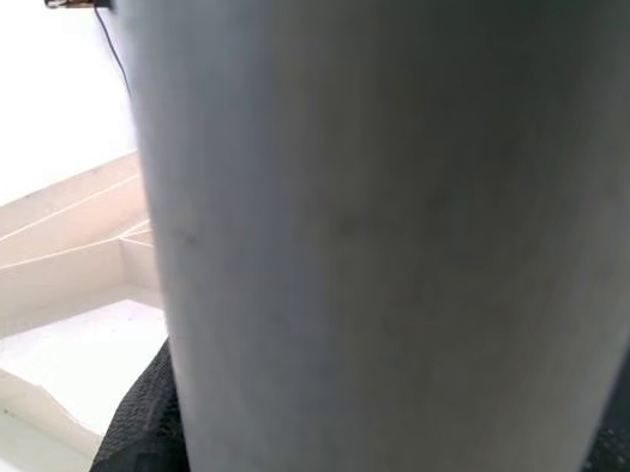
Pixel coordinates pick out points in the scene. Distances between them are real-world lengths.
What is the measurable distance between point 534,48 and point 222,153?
2.9cm

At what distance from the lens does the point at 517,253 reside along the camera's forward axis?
48mm

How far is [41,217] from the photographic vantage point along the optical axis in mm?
348

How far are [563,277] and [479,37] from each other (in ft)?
0.084

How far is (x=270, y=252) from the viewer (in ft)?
0.163

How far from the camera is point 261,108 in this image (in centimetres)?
4.4

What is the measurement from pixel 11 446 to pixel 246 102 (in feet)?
0.771

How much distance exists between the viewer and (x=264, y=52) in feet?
0.140

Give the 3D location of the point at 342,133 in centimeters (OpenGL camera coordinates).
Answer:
(0.2, 0.9, -4.4)

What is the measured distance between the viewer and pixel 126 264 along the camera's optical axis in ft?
1.094

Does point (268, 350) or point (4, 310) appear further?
point (4, 310)

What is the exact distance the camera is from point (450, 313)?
0.050 meters

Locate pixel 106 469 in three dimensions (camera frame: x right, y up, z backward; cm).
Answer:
(-2.6, -2.9, -5.9)

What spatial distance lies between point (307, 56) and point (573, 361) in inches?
1.72

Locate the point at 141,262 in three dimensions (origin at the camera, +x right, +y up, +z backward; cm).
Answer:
(-12.0, -1.9, -32.8)

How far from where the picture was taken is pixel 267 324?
0.053 meters

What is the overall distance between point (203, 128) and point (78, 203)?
37.0cm

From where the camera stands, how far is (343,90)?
0.140 ft

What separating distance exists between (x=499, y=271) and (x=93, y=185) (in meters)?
0.411

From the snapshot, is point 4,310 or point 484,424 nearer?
point 484,424
